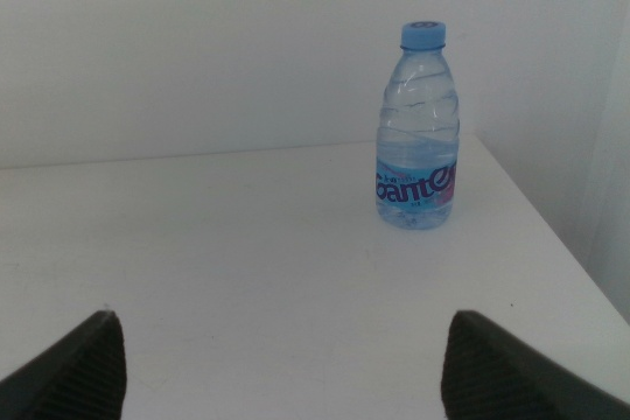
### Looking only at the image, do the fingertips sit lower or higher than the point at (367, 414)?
Higher

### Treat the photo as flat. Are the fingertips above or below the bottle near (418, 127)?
Below

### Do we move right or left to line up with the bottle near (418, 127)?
Right

